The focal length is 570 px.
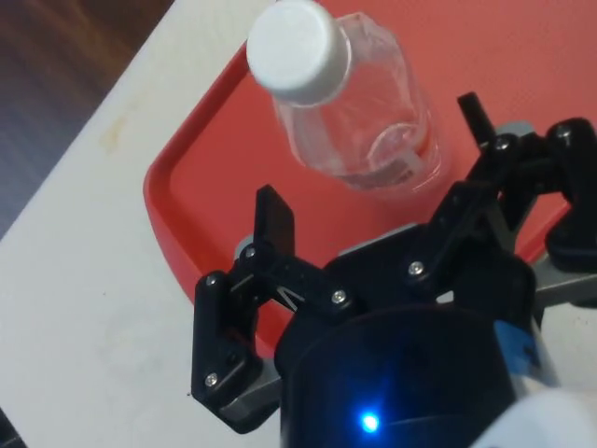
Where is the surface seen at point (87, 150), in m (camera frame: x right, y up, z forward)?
(-0.189, 0.074, 0.508)

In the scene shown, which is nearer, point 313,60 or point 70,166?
point 313,60

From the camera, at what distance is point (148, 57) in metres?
0.49

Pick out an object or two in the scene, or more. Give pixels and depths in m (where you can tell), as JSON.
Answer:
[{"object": "tray", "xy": [206, 196], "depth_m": 0.459}, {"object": "bottle", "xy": [354, 122]}]

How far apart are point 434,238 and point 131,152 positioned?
392mm

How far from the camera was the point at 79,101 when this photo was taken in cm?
54.4

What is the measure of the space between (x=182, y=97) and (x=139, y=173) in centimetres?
7.4

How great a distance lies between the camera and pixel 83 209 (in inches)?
19.99

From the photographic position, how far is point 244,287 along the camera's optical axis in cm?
18.6

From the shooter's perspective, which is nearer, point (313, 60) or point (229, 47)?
point (313, 60)

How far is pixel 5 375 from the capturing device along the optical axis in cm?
53.5

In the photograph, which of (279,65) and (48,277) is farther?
(48,277)

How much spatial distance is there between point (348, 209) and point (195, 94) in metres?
0.16

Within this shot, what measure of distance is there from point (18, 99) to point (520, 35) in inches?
18.65

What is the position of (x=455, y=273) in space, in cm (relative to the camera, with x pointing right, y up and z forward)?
(4.1, -1.0, 14.8)

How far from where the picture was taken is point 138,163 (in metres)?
0.49

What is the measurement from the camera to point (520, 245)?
0.37m

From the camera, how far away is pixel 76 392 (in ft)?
1.66
